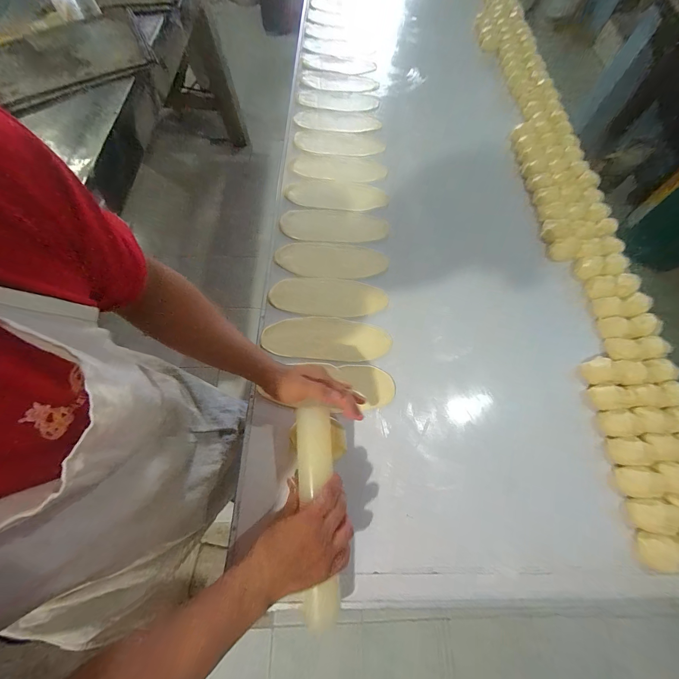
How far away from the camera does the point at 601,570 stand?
0.452m

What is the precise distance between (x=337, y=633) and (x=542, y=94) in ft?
6.449

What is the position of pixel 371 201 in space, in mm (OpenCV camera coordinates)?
(76, -327, 715)

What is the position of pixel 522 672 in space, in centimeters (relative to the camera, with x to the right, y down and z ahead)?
(68.4, 124.6, 112.9)

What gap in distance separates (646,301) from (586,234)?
184 mm

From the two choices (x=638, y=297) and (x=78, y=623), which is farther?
(x=638, y=297)

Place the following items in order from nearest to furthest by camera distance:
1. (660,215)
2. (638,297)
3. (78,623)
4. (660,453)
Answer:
(78,623) → (660,453) → (638,297) → (660,215)

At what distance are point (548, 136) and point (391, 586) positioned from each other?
1.101 meters

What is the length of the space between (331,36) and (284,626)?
2.052 m

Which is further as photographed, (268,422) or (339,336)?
(339,336)

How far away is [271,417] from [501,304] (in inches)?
21.27

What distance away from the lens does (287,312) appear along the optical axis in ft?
1.940

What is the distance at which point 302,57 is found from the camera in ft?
3.131

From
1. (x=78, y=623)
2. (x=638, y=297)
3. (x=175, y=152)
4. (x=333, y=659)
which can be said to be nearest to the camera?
(x=78, y=623)

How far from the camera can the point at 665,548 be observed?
1.468 feet

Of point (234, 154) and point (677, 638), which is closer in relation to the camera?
point (677, 638)

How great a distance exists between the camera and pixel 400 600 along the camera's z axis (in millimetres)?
424

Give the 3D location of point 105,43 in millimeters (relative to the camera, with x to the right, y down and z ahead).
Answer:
(-800, -1011, 1029)

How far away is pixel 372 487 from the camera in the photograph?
1.569 feet

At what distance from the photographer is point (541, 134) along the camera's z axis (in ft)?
2.704

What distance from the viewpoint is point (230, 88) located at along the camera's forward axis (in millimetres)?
1831

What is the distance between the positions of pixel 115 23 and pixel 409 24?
1023 millimetres

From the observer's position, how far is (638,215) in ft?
5.153
